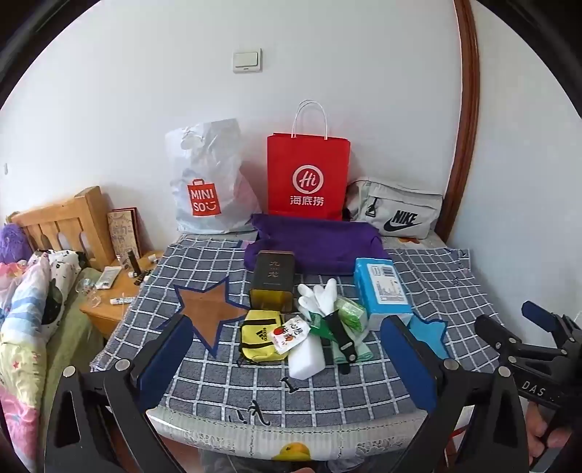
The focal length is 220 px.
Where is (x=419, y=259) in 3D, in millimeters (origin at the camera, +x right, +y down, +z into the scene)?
(391, 19, 580)

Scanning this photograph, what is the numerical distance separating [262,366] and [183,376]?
13.1 cm

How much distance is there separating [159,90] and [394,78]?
77.9cm

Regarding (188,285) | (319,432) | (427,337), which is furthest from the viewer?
(188,285)

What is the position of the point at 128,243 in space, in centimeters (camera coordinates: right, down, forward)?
(-66.1, -4.0, 76.4)

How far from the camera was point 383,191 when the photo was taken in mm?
616

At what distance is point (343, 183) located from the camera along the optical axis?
603mm

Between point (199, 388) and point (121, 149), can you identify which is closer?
point (199, 388)

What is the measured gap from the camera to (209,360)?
322mm

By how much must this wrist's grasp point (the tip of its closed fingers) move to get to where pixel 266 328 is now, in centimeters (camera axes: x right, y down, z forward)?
(-3.6, 9.3, 23.5)

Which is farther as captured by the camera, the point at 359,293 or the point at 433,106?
the point at 433,106

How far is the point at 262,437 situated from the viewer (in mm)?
228

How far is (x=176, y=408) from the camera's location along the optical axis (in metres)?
0.242

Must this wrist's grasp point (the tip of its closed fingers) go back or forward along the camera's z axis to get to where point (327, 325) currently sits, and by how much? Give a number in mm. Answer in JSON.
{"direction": "forward", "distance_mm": 205}

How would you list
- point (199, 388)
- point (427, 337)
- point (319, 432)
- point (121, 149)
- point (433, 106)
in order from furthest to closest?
point (121, 149) → point (433, 106) → point (427, 337) → point (199, 388) → point (319, 432)

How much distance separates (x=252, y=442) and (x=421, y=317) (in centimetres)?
40.2

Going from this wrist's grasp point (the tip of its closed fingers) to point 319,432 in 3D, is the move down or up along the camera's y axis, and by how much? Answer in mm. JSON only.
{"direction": "down", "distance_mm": 215}

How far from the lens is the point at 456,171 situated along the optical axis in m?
0.645

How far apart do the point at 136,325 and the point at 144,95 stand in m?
0.730

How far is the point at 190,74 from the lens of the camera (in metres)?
0.489

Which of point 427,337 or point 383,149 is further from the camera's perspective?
point 383,149

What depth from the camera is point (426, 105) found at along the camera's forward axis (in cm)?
54.4

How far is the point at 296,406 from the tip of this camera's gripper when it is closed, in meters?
0.232

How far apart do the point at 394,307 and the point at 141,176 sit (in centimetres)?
89.3

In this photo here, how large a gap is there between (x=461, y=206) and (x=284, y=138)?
2.384 ft

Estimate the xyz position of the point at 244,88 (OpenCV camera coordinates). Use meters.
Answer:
(-0.131, -0.499, 0.538)

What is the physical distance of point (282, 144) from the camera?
0.543 meters
